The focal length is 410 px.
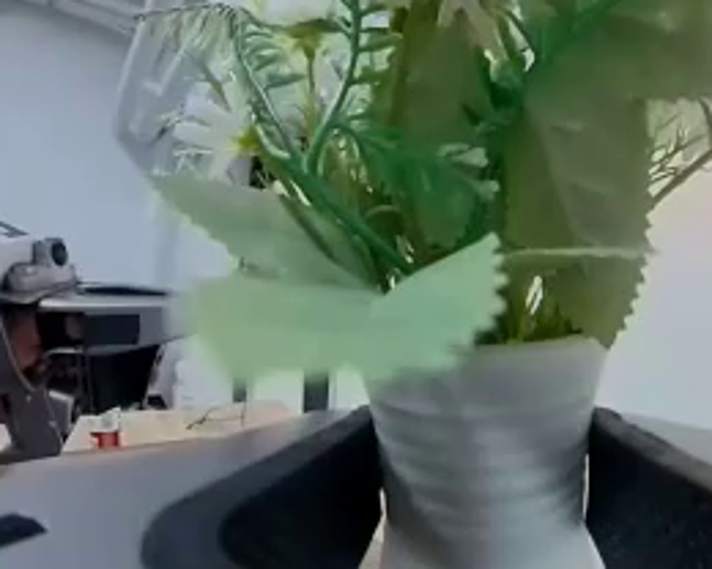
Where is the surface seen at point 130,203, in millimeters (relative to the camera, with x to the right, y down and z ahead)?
(-1569, -497, 2832)

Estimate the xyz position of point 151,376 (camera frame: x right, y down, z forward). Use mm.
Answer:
(-151, 69, 315)

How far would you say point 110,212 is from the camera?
2.770 metres

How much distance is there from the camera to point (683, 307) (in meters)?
0.632

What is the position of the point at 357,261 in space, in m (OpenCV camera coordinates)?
(0.000, -0.005, 0.086)

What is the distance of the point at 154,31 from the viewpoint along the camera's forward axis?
1424 mm

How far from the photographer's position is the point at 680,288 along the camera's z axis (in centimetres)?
63.4

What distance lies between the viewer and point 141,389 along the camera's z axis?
0.317 m

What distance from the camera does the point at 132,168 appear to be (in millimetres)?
2820

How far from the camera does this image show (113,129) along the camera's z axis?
8.930ft

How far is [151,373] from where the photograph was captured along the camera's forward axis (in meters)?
0.313

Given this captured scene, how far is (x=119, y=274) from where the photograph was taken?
111.04 inches
